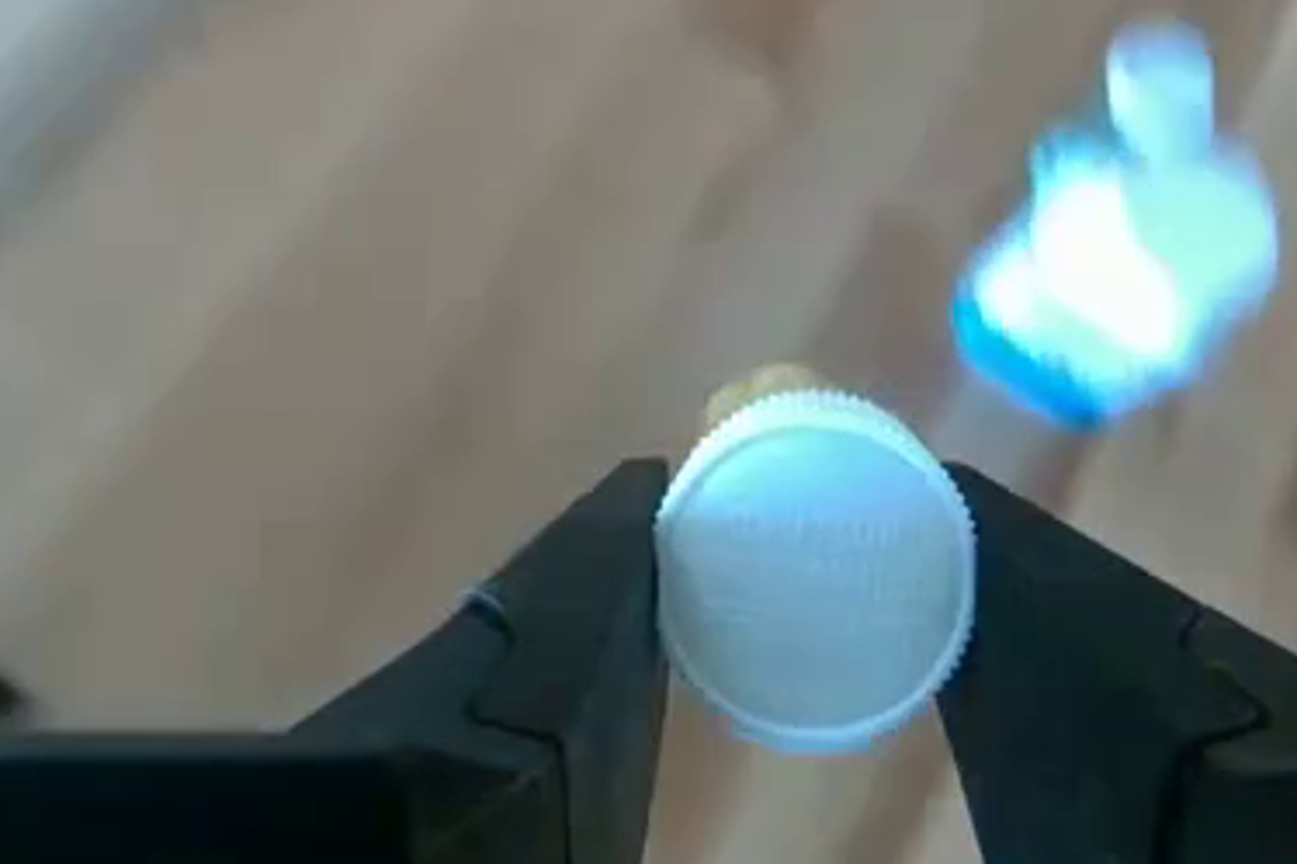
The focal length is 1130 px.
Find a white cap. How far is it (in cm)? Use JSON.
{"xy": [809, 567], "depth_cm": 8.8}
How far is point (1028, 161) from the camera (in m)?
0.34
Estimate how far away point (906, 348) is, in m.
0.32
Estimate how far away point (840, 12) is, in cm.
34.9
